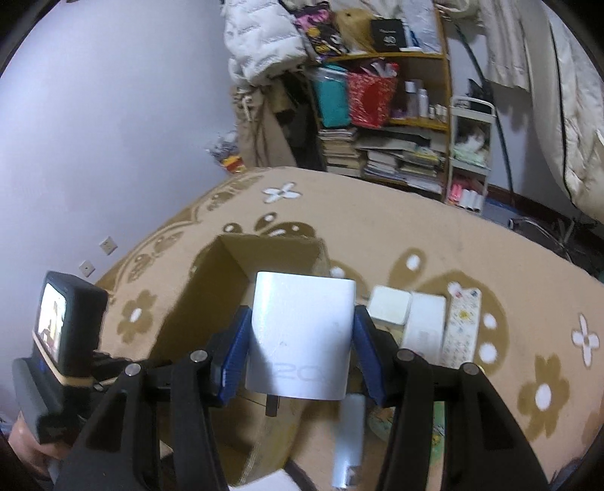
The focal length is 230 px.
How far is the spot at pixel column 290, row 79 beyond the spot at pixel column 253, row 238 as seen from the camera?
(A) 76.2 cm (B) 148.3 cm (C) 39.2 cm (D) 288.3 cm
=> (A)
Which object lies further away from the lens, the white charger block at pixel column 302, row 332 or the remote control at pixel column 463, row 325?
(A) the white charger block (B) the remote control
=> (B)
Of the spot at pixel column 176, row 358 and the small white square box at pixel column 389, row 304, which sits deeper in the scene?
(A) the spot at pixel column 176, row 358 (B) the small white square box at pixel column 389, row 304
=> (B)
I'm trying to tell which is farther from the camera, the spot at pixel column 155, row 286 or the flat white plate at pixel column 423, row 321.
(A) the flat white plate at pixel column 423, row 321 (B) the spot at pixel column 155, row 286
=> (B)
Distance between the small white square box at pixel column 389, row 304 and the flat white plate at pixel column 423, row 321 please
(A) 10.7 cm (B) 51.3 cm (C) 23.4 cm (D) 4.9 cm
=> (D)
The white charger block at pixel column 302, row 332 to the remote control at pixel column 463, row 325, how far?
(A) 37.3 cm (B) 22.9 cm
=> (B)
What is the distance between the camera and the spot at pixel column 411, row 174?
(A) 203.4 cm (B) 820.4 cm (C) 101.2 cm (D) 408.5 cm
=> (C)
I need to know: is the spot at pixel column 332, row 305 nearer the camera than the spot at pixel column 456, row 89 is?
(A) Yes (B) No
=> (A)
